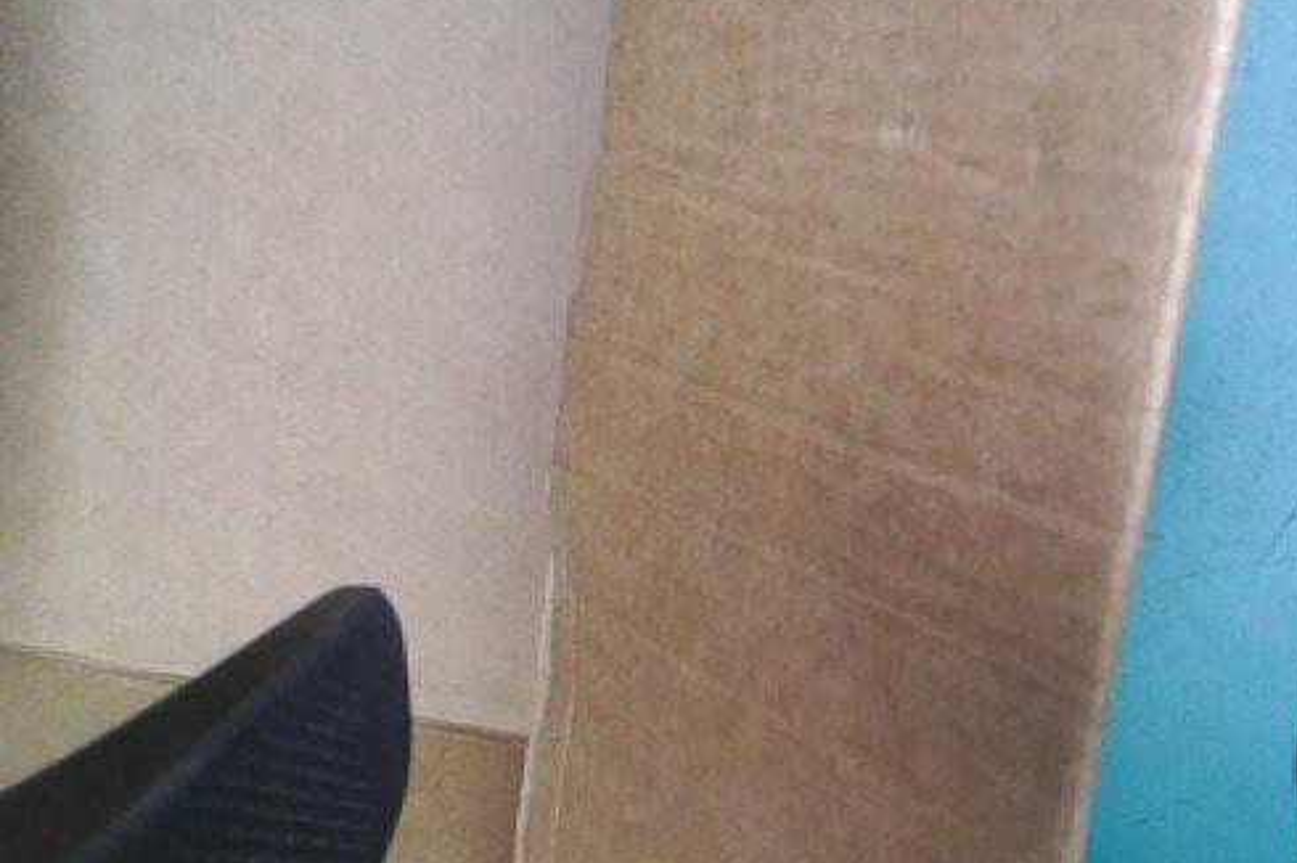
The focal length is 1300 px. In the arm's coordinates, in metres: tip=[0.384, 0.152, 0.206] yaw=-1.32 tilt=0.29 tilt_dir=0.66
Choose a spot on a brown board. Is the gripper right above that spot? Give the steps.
Brown board: at (927, 1)
Spot straight below the gripper: (879, 622)
Error right in the image: about 0.004 m
Error up in the image: about 0.066 m
Image right, in the arm's axes = (cos(yaw), sin(yaw)) = (cos(-1.32), sin(-1.32)) = (0.248, -0.969)
Image up, in the arm's axes = (-sin(yaw), cos(yaw)) = (0.969, 0.248)
Move = error right * image right + error up * image up = 0.004 * (0.248, -0.969) + 0.066 * (0.969, 0.248) = (0.065, 0.012) m
Goal = tip + move = (0.384, 0.152) + (0.065, 0.012) = (0.449, 0.164) m
Distance to move = sqrt(0.065^2 + 0.012^2) = 0.066 m
Lined up (within 0.02 m)? 0.066 >= 0.02, so no
